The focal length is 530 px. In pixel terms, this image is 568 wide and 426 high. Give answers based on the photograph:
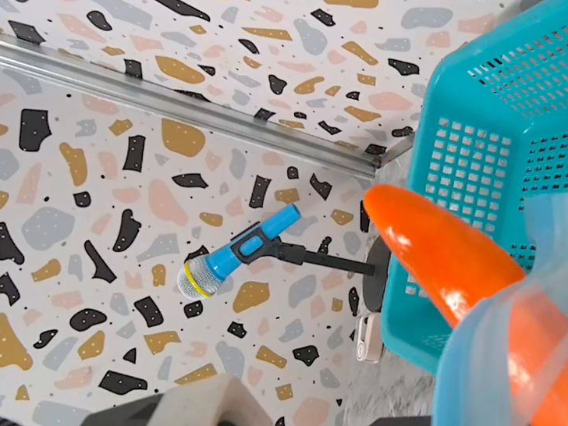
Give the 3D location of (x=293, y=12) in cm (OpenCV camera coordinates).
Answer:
(1.8, -20.8, 62.1)

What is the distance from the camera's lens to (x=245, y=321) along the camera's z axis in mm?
874

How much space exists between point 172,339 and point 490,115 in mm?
575

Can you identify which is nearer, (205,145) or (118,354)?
(118,354)

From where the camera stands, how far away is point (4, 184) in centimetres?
84.3

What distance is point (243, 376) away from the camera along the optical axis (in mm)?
859

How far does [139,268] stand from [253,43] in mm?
360

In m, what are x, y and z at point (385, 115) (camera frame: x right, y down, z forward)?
(0.155, -0.136, 0.786)

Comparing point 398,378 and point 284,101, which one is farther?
point 284,101

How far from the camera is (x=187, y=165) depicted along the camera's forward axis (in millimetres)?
896

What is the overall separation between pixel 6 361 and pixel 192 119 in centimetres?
39.9

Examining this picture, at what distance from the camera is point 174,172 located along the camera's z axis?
890 millimetres

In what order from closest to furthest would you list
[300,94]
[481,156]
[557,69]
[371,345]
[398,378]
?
[557,69]
[481,156]
[398,378]
[371,345]
[300,94]

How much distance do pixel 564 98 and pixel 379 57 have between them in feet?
0.94

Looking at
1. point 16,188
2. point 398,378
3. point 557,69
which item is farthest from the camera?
point 16,188

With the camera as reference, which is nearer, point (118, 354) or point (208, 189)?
point (118, 354)

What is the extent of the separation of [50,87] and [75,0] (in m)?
0.19

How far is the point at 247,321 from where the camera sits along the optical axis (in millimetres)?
874

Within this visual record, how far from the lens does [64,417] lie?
80.9 centimetres

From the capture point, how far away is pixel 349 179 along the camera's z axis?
3.109 ft

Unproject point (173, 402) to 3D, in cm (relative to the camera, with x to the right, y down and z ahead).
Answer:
(-2.6, 4.5, 14.1)

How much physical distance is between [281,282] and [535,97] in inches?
21.61

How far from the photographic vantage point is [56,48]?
84.9 centimetres
